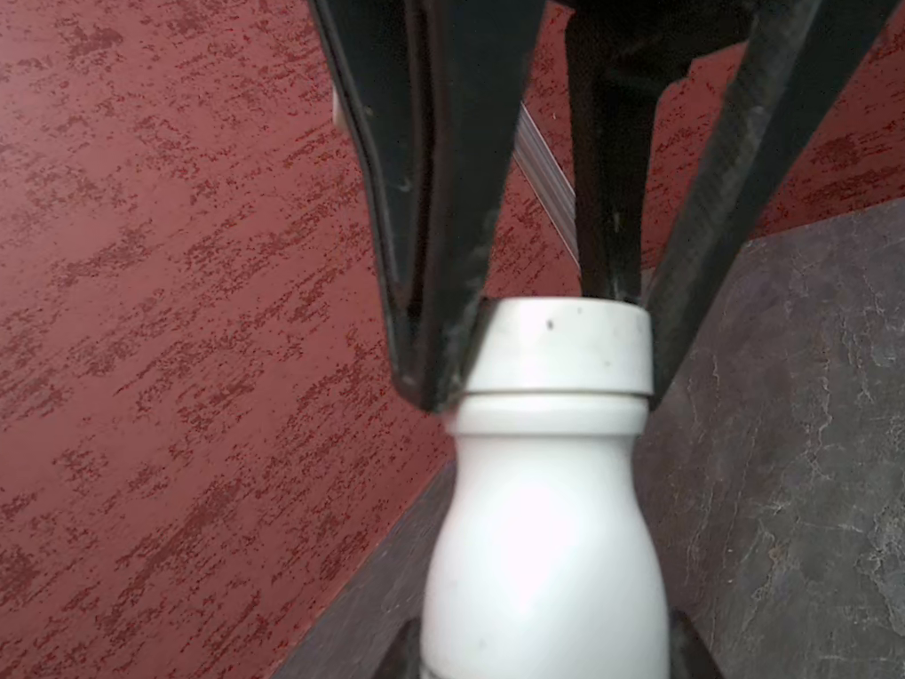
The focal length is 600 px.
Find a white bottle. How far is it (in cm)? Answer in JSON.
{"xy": [545, 545], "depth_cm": 7.4}
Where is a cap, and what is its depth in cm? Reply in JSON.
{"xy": [559, 349], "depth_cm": 7.6}
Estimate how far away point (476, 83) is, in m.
0.063
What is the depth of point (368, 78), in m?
0.088
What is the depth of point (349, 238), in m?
0.614
